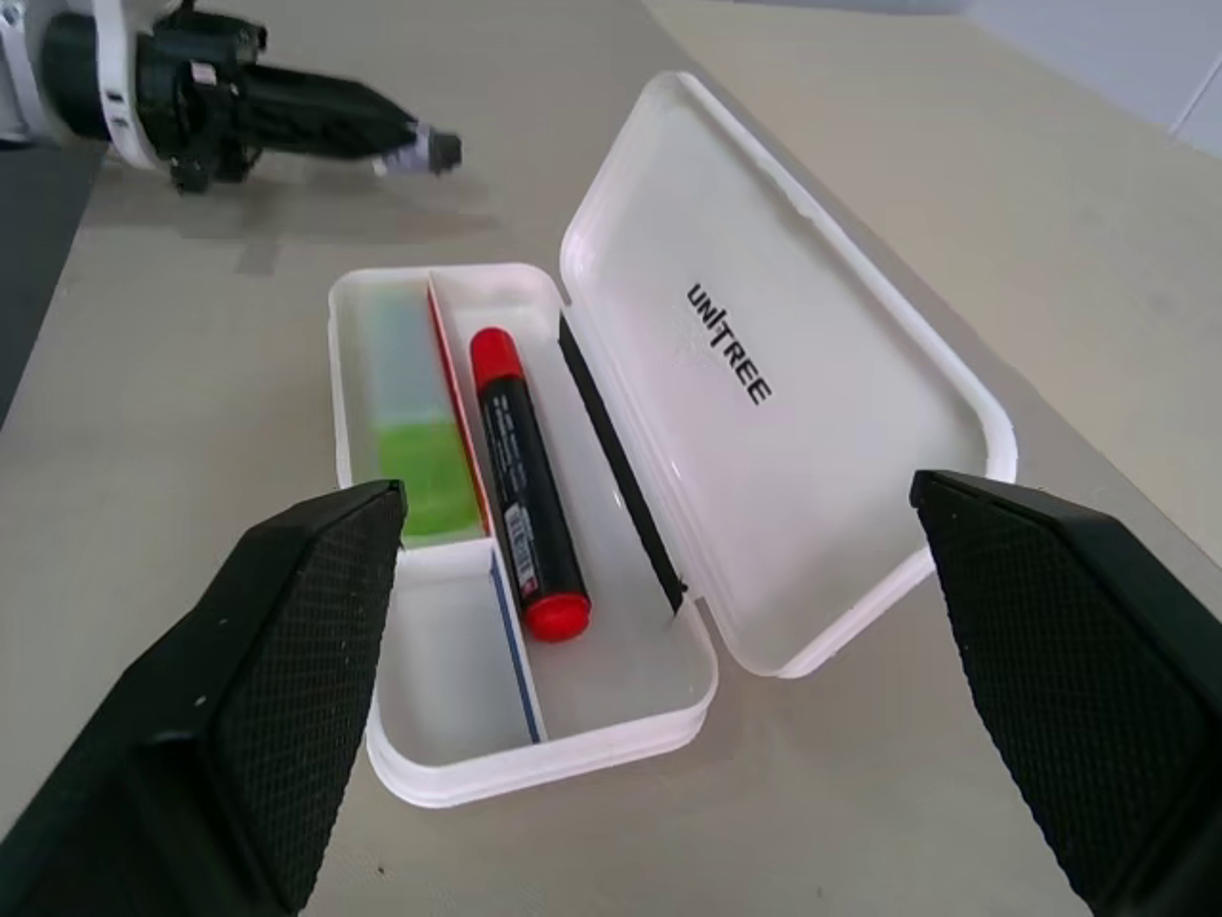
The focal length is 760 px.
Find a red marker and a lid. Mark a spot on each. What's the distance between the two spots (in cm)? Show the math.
Red marker: pixel (548, 583), depth ≈ 19.2 cm
Lid: pixel (778, 390), depth ≈ 19.0 cm
Gap across the image ≈ 7.6 cm
Depth gap = 19.2 − 19.0 = 0.2 cm
Total distance = √(gap across the image² + depth gap²) = √(7.6² + 0.2²) = 7.6 cm
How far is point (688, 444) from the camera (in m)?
0.218
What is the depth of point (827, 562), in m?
0.166
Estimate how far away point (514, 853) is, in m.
0.162
